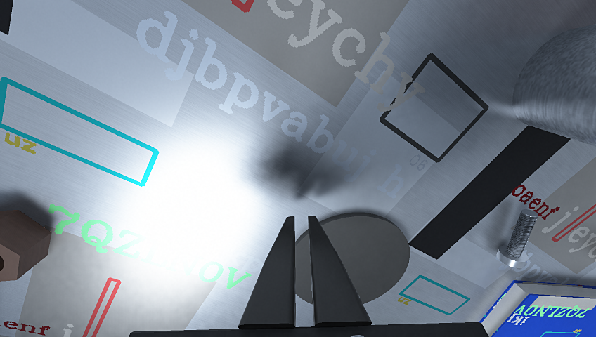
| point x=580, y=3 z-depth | 3.9 inches |
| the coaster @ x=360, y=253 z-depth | 5.7 inches |
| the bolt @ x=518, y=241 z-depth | 5.7 inches |
